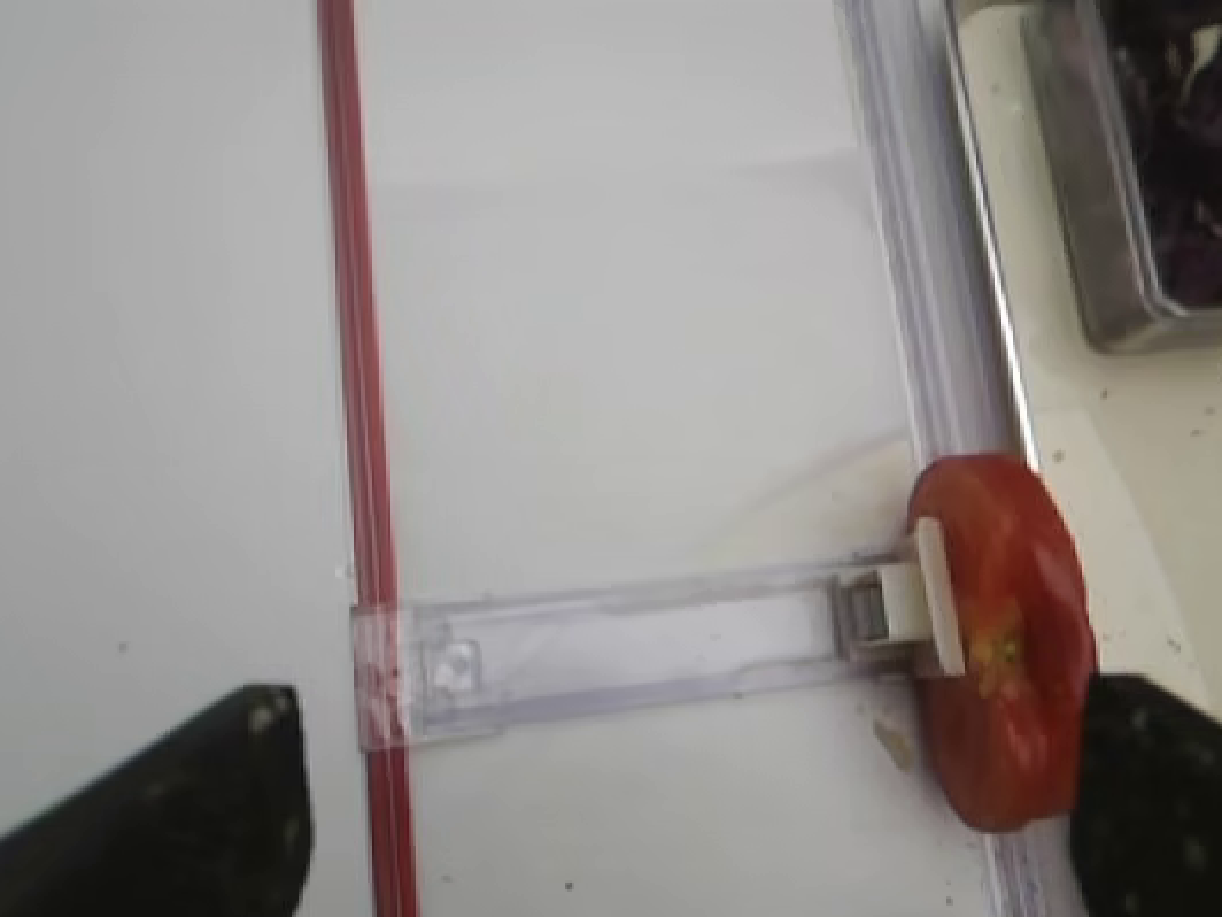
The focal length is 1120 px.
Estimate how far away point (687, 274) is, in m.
0.338
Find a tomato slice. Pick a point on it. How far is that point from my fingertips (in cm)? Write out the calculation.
Where the fingertips would meet: pixel (696, 757), depth ≈ 12.1 cm
Tomato slice: pixel (1002, 725), depth ≈ 26.3 cm
Forward = object depth − fingertip depth = 26.3 − 12.1 = 14.2 cm
Right of the fingertips ≈ 7.3 cm
Down from the fingertips ≈ 2.5 cm
Distance = √(forward² + right² + down²) = √(14.2² + 7.3² + 2.5²) = 16.2 cm
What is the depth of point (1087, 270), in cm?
33.7
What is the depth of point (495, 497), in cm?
31.8
